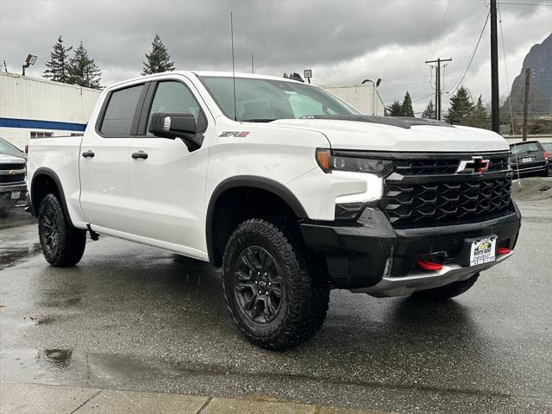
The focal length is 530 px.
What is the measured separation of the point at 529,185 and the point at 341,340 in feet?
50.7

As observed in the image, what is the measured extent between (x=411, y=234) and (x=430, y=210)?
9.7 inches

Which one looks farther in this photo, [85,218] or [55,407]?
[85,218]

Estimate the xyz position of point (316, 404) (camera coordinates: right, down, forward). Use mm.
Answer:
(212, 1020, 2756)

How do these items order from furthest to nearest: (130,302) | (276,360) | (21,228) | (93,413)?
(21,228) > (130,302) > (276,360) > (93,413)

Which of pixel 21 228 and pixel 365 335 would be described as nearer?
pixel 365 335

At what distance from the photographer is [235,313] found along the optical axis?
11.9 ft

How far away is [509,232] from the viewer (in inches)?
141

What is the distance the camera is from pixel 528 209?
12562mm

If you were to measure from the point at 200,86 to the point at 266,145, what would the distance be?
3.44 ft

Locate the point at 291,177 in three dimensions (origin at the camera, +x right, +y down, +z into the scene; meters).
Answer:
(0.10, -0.18, 3.18)

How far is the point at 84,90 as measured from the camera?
2819cm

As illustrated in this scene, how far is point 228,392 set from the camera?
9.55ft

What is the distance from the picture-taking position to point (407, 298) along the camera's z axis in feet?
15.6

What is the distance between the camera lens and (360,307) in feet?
14.8

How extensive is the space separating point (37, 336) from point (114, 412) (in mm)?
1489

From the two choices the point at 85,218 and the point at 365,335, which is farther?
the point at 85,218

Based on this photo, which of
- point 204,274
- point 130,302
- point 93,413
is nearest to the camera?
point 93,413

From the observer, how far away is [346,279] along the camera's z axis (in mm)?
3084

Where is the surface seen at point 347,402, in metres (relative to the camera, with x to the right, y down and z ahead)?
(0.37, 1.02, 2.79)

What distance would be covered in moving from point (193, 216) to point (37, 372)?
1.44 m

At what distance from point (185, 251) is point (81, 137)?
207cm

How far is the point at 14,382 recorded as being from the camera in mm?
3018
